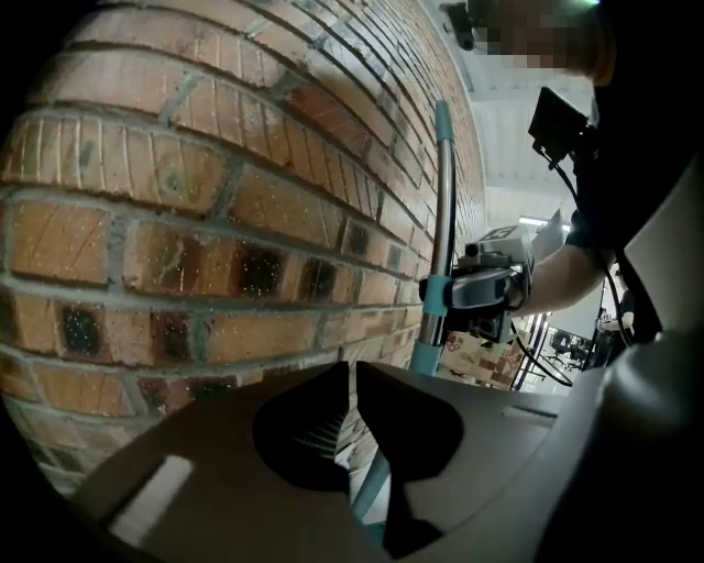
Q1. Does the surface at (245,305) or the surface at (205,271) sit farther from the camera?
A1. The surface at (245,305) lies farther out.

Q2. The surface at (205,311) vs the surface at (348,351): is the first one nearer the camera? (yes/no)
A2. yes

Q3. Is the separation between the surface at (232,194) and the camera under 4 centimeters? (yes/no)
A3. no

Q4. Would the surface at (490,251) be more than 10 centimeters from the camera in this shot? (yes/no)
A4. yes

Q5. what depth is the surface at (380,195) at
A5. Close to 22.3 centimeters.

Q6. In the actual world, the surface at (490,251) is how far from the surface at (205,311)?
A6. I'd say 32.1 centimeters.

